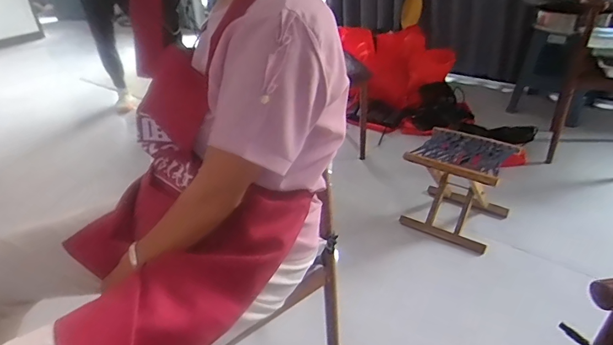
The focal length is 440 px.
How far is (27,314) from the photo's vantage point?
2.565 ft

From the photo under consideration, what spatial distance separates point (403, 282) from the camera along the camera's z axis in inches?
55.53

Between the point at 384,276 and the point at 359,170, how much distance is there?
74.7 cm

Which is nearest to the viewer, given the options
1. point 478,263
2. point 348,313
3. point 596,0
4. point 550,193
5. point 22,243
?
point 22,243

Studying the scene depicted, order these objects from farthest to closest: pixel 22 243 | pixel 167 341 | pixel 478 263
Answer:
pixel 478 263, pixel 22 243, pixel 167 341

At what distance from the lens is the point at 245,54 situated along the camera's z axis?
60.2cm

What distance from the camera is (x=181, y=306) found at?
0.621m

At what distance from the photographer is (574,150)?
6.524 ft

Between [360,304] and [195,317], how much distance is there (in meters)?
0.814

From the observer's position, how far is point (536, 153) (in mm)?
2070

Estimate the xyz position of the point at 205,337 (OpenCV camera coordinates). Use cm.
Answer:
(-14.7, 24.1, 63.8)

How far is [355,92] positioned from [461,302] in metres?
1.291

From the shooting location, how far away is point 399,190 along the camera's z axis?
6.006 feet

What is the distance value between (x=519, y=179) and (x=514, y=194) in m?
0.118

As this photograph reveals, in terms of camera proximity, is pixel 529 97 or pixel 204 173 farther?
pixel 529 97

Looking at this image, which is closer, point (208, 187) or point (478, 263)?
point (208, 187)

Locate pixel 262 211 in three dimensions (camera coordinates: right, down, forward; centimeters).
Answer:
(-6.7, 6.0, 66.7)

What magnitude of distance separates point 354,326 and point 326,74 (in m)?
0.902

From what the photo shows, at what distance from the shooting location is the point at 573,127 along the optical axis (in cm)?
210.1

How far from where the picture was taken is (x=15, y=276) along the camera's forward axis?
76.7 centimetres

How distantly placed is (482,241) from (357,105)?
3.397ft

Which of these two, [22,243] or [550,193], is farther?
[550,193]

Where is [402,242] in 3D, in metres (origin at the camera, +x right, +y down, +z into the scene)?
(0.361, 0.263, 1.643)
